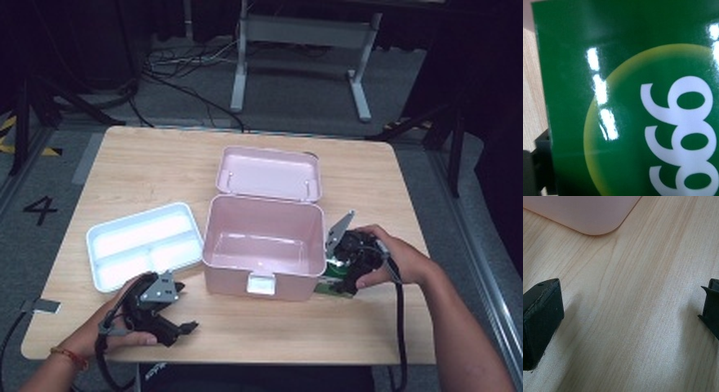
measured depth of pixel (534, 82): 13.5 centimetres.
pixel (537, 122) distance to camera: 13.6 centimetres.
pixel (529, 136) to pixel (525, 88) straight line: 3.4 centimetres.
pixel (529, 136) distance to camera: 13.8 centimetres.
sensor-to-pixel (529, 59) distance: 13.4 centimetres.
pixel (523, 100) range from camera: 13.7 centimetres.
